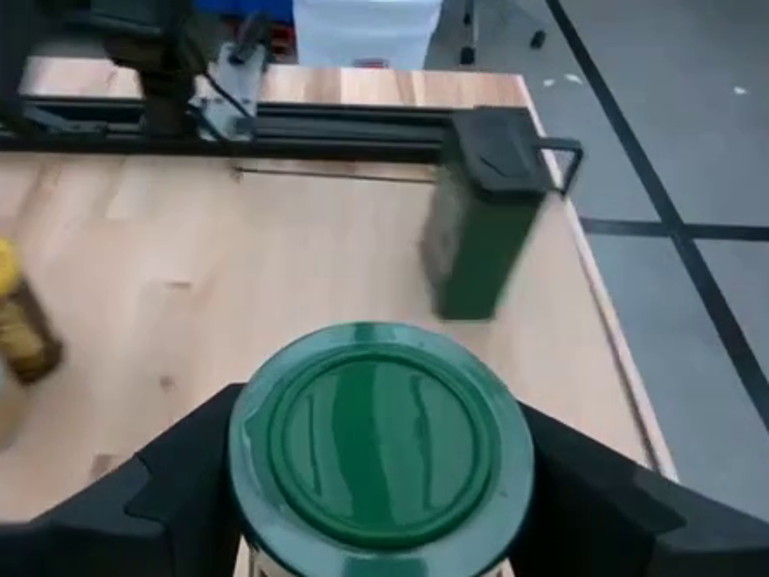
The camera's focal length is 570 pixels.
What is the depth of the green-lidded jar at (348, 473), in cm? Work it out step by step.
Physical size ~ 4.1 cm
Opposite edges: (228, 473), (533, 473)
Size in the image = 533 - 228 = 305 px
Depth = focal length * physical size / size in the image = 570 * 4.1 / 305 = 7.7 cm
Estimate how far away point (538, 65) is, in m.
2.32
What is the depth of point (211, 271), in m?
0.49
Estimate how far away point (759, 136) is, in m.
2.07
